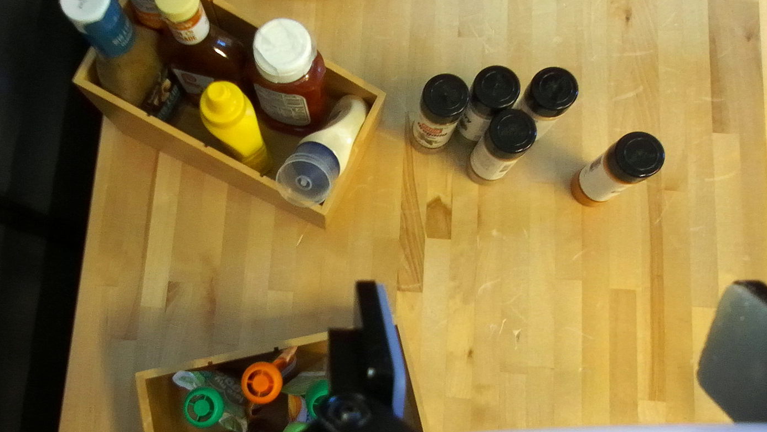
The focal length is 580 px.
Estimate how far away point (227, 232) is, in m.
0.655
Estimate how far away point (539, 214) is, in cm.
64.0
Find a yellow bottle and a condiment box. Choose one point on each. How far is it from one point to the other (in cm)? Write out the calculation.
Yellow bottle: at (226, 107), depth ≈ 51.7 cm
Condiment box: at (181, 138), depth ≈ 57.2 cm
Gap in the image plane ≈ 5.3 cm
Depth gap = 57.2 − 51.7 = 5.5 cm
Straight-line distance = √(gap in the image plane² + depth gap²) = √(5.3² + 5.5²) = 7.6 cm
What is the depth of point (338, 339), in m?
0.135
